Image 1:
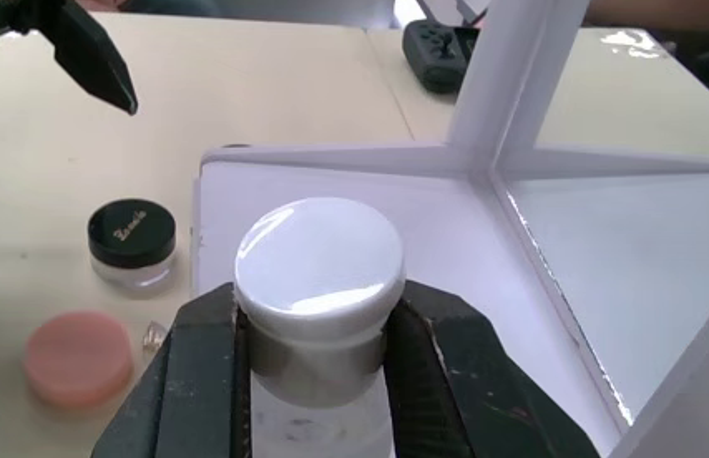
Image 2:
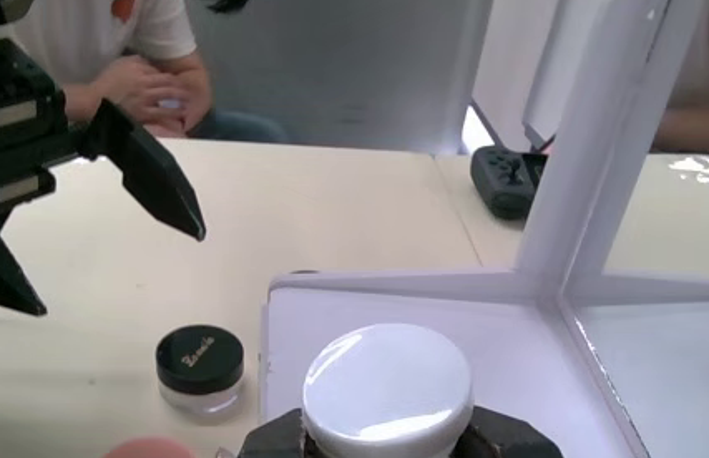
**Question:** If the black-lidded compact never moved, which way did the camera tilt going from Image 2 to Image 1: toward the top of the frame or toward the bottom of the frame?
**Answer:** toward the bottom of the frame

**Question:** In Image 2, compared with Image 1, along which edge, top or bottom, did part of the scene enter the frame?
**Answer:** top

